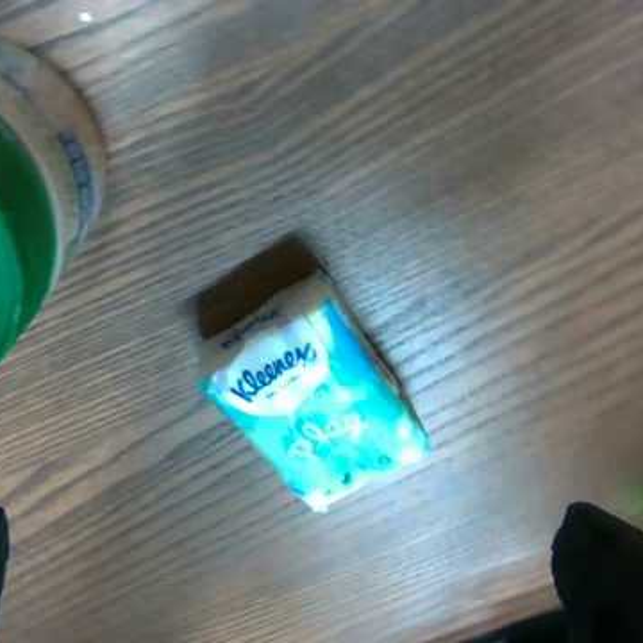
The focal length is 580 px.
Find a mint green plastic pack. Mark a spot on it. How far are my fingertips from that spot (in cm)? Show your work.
Where the fingertips would meet: pixel (269, 528), depth ≈ 9.5 cm
Mint green plastic pack: pixel (299, 383), depth ≈ 18.4 cm
Ahead = object depth − fingertip depth = 18.4 − 9.5 = 8.9 cm
Right of the fingertips ≈ 0.9 cm
Down from the fingertips ≈ -1.5 cm
Distance = √(ahead² + right² + down²) = √(8.9² + 0.9² + (-1.5)²) = 9.1 cm
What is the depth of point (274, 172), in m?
0.182
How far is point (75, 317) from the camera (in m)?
0.201
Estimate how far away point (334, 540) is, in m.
0.264
